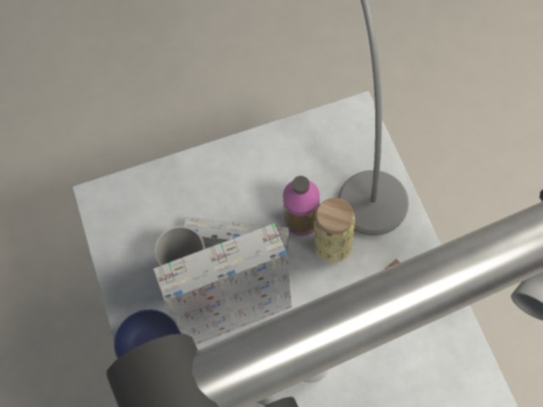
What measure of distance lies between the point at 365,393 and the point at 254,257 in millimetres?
347

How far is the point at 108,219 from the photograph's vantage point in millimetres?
1577

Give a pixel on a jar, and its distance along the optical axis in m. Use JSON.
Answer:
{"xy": [333, 230], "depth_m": 1.388}

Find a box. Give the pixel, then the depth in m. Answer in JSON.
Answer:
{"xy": [227, 284], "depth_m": 1.266}

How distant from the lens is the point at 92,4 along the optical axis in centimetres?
262.2

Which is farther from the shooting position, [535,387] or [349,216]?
[535,387]

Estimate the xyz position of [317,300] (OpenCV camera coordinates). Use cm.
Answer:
(4.8, 10.0, 85.5)

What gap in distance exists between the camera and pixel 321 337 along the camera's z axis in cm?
82.3

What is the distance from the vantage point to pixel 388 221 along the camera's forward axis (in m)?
1.527

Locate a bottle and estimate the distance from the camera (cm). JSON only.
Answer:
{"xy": [300, 205], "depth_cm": 143.8}

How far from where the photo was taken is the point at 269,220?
1.560 meters

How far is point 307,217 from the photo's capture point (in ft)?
4.822

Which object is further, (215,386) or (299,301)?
(299,301)

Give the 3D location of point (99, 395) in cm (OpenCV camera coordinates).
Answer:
(-43.4, 48.5, 209.6)

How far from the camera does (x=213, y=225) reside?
150.9cm

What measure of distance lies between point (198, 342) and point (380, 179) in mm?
455

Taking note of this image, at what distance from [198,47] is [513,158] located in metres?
0.988

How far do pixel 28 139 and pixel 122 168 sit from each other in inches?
11.93

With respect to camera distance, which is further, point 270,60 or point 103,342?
point 270,60

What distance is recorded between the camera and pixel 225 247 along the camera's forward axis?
125.8 cm
